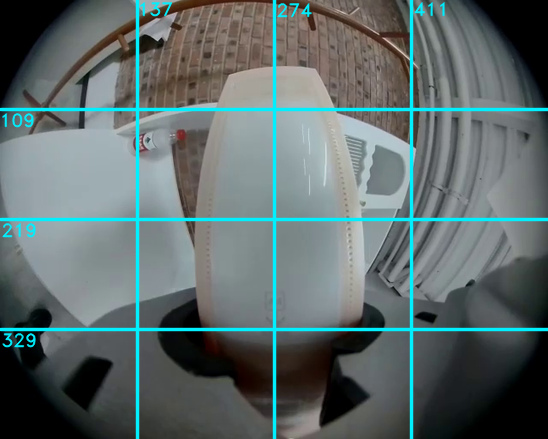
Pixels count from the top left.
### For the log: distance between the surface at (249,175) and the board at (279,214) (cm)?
about 2.8 cm

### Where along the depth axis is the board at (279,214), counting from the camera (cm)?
about 6.6 cm

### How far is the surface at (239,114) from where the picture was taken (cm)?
about 7.9 cm

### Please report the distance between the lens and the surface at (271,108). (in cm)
about 7.9 cm

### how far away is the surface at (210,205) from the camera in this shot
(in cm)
about 6.9 cm

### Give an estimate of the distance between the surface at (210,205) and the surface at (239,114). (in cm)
about 7.1 cm

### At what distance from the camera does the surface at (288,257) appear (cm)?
about 6.2 cm

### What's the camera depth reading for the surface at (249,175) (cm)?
about 7.1 cm

